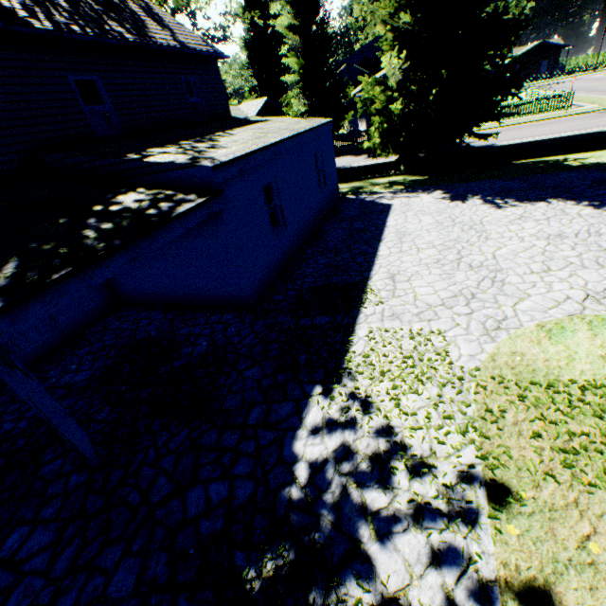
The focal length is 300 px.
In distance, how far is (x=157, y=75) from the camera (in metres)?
11.1

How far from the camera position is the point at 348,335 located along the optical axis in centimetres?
629

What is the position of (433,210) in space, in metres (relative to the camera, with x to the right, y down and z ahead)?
(4.91, -3.48, 11.43)

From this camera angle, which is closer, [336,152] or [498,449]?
[498,449]

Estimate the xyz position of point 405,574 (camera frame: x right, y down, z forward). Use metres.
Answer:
(1.03, 2.72, 3.04)

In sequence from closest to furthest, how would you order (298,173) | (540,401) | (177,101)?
(540,401) → (298,173) → (177,101)

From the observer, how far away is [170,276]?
331 inches

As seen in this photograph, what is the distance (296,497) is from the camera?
384 cm

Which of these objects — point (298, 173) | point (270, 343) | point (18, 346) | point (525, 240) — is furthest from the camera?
point (298, 173)

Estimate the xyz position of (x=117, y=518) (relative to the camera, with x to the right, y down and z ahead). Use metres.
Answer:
(-2.47, 2.88, 4.05)

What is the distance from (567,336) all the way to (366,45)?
146ft

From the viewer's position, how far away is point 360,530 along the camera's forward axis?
342 cm

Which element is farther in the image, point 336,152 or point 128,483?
point 336,152

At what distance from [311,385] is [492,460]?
9.08 feet

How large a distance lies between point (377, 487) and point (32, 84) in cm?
1155

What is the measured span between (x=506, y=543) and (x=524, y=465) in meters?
0.96

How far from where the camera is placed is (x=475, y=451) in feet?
12.8

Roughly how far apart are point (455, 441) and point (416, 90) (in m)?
15.1

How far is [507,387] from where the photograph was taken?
14.9 feet

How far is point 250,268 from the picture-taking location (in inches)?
310

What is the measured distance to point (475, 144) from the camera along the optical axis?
2031 centimetres

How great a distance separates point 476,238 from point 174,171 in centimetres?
825

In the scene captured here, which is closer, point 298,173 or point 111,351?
point 111,351
